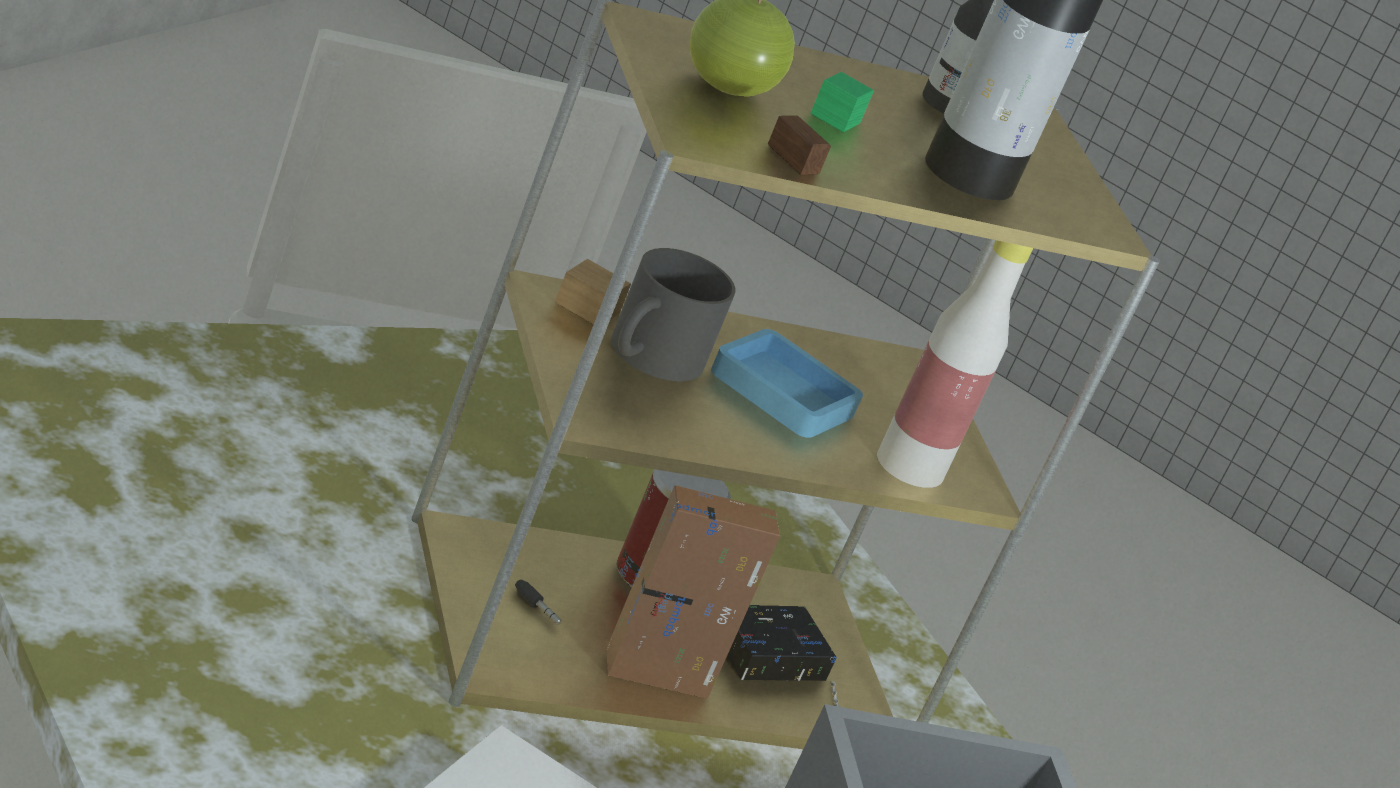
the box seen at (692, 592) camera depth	2.29 m
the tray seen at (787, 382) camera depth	2.31 m
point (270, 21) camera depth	5.14 m
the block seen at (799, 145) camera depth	2.03 m
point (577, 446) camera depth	2.12 m
